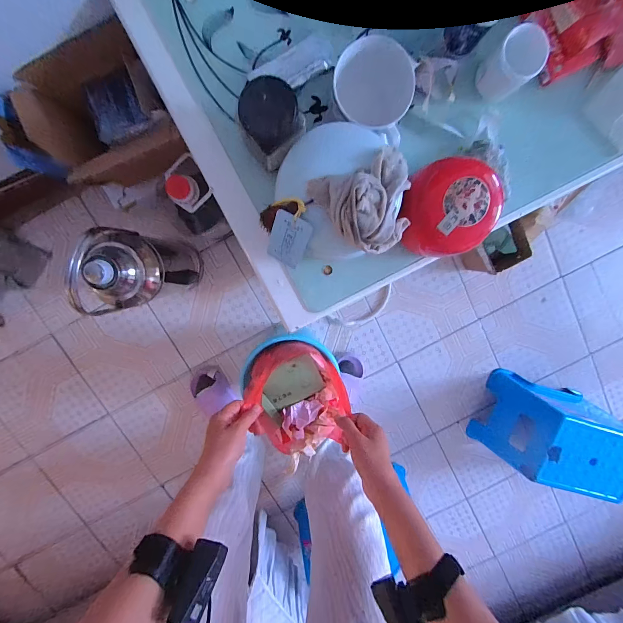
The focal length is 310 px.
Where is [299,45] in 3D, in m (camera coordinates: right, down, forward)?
(-0.017, -0.384, 0.441)

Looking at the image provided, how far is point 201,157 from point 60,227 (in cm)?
66.7

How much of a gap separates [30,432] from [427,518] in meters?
1.36

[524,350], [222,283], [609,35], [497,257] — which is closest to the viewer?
[609,35]

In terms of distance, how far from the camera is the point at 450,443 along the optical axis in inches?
41.37

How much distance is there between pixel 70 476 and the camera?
980 mm

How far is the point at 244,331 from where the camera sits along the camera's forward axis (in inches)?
37.52

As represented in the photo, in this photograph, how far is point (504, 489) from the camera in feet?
3.52

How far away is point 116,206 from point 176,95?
0.40m

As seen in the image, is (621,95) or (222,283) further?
(222,283)

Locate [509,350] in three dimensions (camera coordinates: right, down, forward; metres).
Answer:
(0.649, 0.126, 1.003)

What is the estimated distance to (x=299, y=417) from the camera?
0.61 metres

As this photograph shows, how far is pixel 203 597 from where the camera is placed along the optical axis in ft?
1.02

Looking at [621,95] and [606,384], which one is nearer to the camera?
[621,95]

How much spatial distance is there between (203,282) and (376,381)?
2.059 ft

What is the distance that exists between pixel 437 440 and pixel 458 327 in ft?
1.31

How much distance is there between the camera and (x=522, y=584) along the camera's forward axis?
112.7 cm

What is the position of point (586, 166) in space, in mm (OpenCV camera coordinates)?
(442, -233, 491)

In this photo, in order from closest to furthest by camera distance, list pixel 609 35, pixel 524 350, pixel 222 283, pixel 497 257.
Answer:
1. pixel 609 35
2. pixel 497 257
3. pixel 222 283
4. pixel 524 350

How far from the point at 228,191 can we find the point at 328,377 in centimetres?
39.6

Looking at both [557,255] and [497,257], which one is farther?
[557,255]

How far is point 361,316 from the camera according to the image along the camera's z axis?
3.122ft

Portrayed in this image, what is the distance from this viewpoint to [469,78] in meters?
0.45
